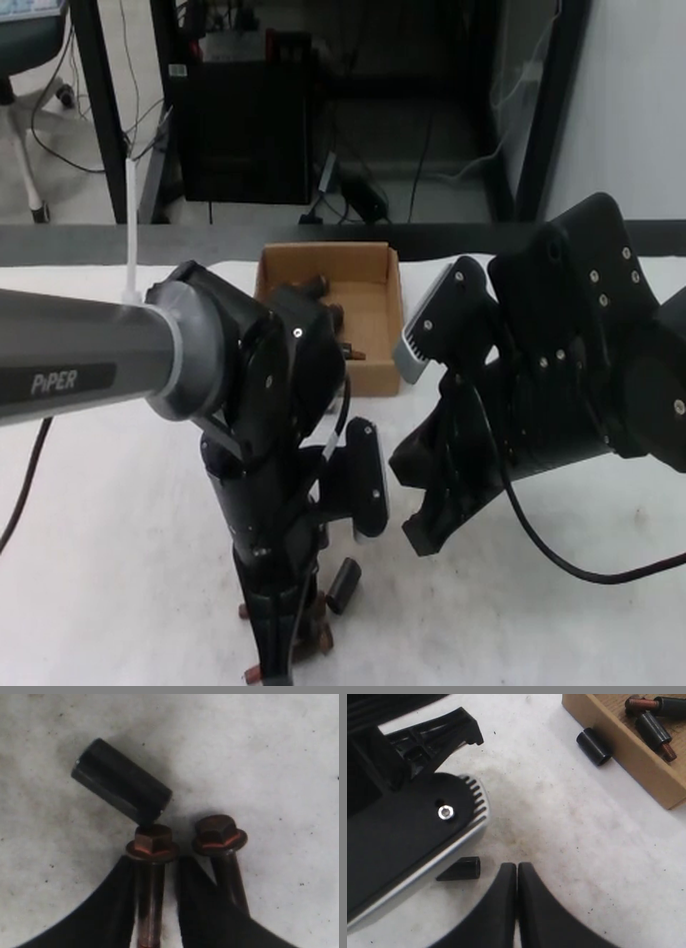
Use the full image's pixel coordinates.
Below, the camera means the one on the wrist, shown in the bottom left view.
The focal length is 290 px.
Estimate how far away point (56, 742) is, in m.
0.113
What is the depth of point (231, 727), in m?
0.112
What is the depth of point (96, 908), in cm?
7.7
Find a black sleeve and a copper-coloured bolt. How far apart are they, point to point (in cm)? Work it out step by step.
Black sleeve: pixel (122, 789), depth ≈ 10.1 cm
Copper-coloured bolt: pixel (152, 845), depth ≈ 10.4 cm
Gap in the image plane ≈ 2.3 cm
Depth gap = 10.4 − 10.1 = 0.3 cm
Total distance = √(gap in the image plane² + depth gap²) = √(2.3² + 0.3²) = 2.3 cm
